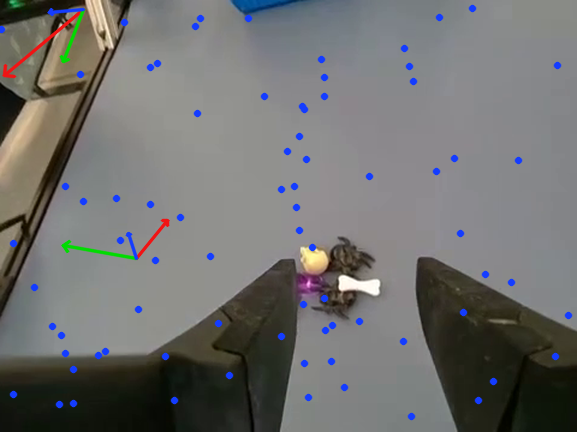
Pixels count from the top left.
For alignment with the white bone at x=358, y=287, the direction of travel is right.
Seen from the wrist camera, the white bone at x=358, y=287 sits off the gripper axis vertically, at 6.6 cm down.
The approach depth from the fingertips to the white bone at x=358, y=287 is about 10.8 cm.
